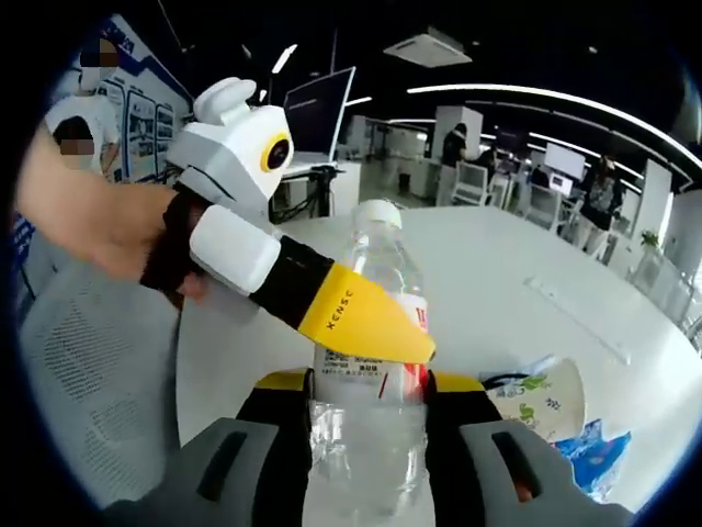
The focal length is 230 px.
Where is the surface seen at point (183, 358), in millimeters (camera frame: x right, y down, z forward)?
(-210, 104, 191)

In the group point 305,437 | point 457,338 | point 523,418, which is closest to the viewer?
point 305,437

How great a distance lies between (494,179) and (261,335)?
3.546 m

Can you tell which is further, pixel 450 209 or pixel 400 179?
pixel 400 179

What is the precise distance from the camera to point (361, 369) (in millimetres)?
85

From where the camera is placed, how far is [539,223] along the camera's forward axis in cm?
206.9

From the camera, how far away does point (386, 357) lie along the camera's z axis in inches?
3.04

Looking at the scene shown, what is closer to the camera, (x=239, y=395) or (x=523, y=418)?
(x=523, y=418)

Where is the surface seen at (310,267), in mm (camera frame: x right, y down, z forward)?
(-18, 0, 76)

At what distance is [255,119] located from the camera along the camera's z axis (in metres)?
0.094

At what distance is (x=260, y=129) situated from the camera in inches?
3.93

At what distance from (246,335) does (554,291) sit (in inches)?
21.86

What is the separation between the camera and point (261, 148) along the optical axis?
0.107 metres

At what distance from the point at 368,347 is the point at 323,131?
1.734 feet

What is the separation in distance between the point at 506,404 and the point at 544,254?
0.611m

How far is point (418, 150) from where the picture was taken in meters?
4.239

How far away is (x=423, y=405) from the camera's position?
82mm

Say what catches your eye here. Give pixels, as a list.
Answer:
- blue wrapper (598, 450)
- clear plastic bottle (368, 450)
